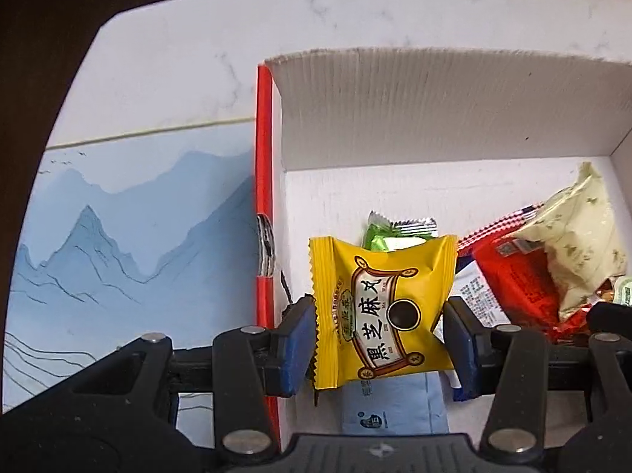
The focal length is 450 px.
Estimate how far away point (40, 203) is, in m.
0.289
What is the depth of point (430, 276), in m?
0.148
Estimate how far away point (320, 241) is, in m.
0.153
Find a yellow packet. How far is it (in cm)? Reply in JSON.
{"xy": [380, 300], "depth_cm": 14.5}
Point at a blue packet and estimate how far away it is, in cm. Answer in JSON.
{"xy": [397, 404], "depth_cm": 21.7}
